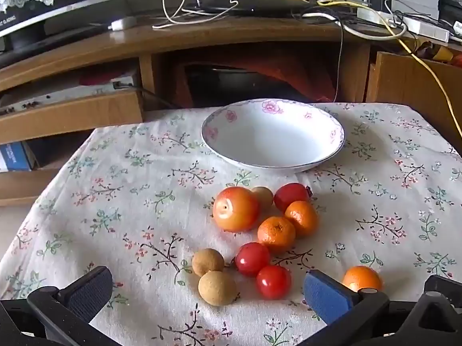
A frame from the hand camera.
To place the large orange-red apple at [236, 210] at the wooden TV stand at [131, 42], the robot would have to move it horizontally to the left in the image.
To reach the wooden TV stand at [131, 42], the white floral bowl at [273, 134] would have to move horizontally in the image, toward the left.
The wooden TV stand at [131, 42] is the target; the vertical direction the white floral bowl at [273, 134] needs to travel in the image is up.
the large orange-red apple at [236, 210] is the destination; in depth from the camera, the white floral bowl at [273, 134] goes closer
The vertical direction in the picture that takes the large orange-red apple at [236, 210] to the wooden TV stand at [131, 42] is up.
toward the large orange-red apple at [236, 210], the camera-relative depth direction for the wooden TV stand at [131, 42]: closer
